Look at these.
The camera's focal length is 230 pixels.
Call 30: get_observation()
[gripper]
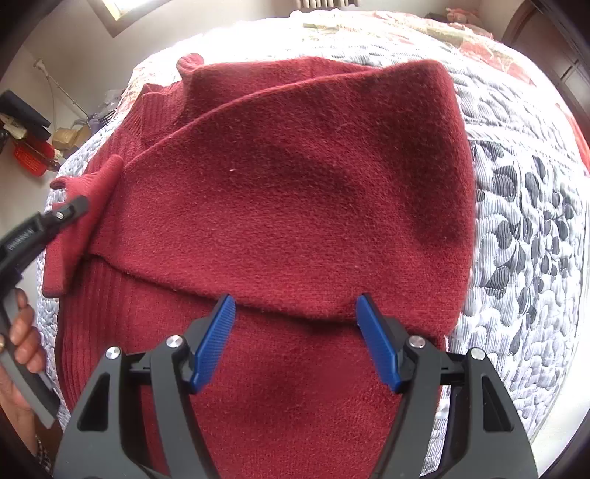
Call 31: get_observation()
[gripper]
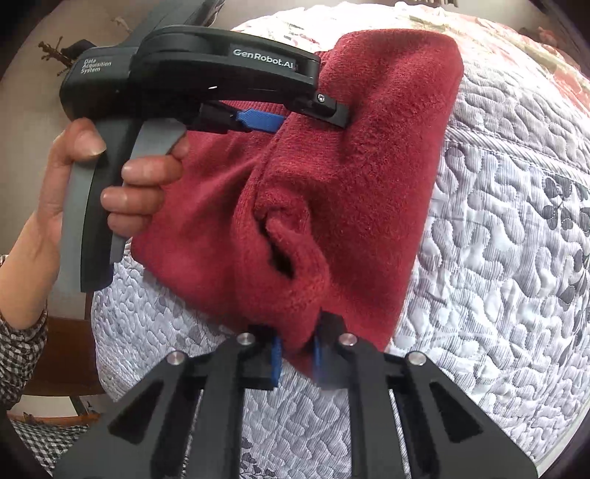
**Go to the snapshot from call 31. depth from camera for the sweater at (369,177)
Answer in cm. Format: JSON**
{"estimate_cm": 12.6}

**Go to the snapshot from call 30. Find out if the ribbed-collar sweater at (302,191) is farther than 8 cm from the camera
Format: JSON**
{"estimate": true}

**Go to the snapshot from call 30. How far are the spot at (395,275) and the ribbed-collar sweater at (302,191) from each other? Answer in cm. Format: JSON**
{"estimate_cm": 7.3}

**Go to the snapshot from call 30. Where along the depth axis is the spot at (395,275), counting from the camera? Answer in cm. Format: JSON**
{"estimate_cm": 11.6}

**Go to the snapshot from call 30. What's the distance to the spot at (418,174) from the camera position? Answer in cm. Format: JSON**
{"estimate_cm": 10.8}

